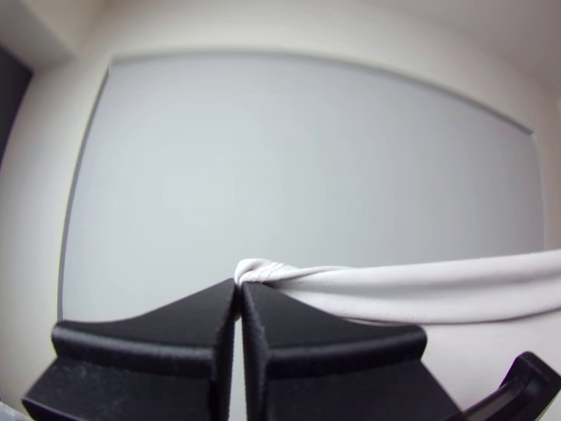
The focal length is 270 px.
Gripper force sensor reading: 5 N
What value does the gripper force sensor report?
5 N
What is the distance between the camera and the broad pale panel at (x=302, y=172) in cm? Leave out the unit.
71.9
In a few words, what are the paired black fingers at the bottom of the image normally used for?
Picking up and holding objects
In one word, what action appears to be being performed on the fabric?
Grasping
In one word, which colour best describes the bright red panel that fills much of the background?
Grey
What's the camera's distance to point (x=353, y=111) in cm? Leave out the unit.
75.2
